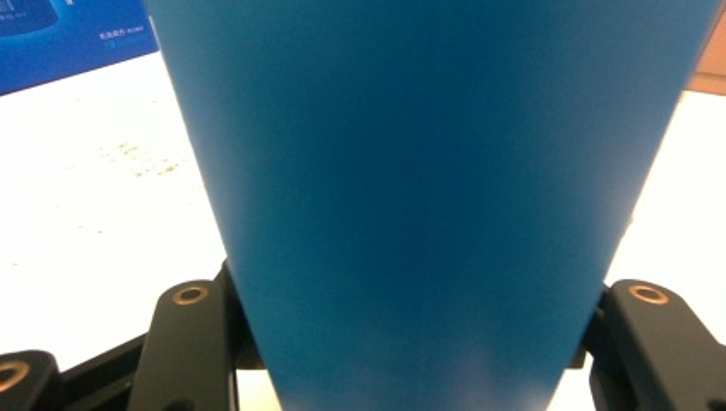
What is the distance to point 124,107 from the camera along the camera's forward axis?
324mm

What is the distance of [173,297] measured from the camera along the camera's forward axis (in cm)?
7.6

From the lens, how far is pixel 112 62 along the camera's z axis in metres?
0.40

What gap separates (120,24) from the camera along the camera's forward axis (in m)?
0.39

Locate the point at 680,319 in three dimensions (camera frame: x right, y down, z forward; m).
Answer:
(0.057, 0.020, 0.066)

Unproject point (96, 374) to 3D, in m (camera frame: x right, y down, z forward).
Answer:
(-0.047, 0.030, 0.066)

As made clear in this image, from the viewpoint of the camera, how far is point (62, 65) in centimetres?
36.7

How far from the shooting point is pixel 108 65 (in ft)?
1.30

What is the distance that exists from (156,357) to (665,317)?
0.09m

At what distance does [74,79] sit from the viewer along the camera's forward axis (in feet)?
1.25

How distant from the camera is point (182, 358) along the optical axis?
6.0 cm

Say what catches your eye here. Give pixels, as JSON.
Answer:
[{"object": "bottle", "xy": [428, 197]}]
